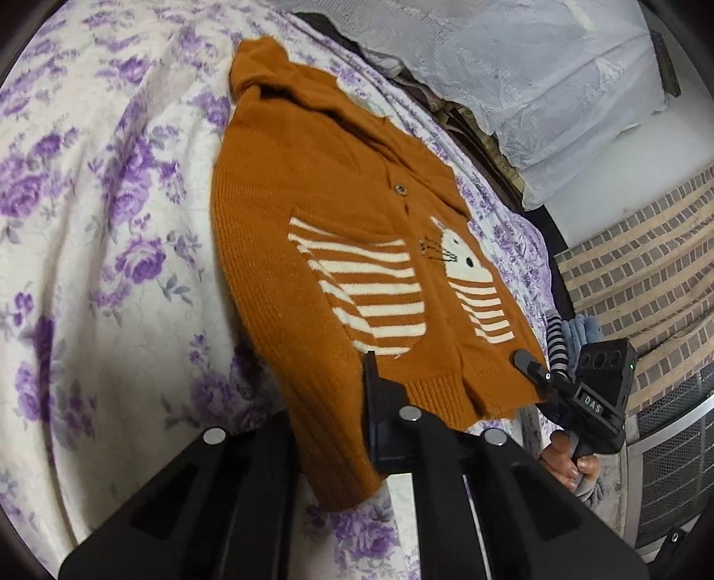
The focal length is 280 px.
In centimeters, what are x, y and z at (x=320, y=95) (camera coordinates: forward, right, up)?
(22.3, -3.4, 19.9)

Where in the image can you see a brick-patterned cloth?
(647, 268)

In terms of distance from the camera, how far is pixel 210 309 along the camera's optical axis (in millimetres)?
92

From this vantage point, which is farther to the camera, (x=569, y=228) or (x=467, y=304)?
(x=569, y=228)

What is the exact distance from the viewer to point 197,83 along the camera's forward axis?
4.95 inches

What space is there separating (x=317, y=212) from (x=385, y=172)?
114mm

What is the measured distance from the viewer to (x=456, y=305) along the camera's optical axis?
19.8cm

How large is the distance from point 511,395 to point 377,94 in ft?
1.58

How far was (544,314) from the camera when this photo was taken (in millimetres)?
560

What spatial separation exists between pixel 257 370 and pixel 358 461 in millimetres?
49

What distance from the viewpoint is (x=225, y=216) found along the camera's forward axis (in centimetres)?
10.8

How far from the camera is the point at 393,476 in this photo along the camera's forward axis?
0.12 metres

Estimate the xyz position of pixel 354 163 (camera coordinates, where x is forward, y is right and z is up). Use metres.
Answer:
(0.204, 0.000, 0.104)

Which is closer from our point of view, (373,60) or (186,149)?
(186,149)

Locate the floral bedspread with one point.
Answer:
(112,223)

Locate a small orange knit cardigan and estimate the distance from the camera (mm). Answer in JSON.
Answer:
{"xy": [339, 223], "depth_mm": 157}

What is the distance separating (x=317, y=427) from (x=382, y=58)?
2.442 feet

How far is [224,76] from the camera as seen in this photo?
14.9cm

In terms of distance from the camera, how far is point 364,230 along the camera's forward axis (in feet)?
0.55

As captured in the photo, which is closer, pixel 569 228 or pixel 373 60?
pixel 373 60
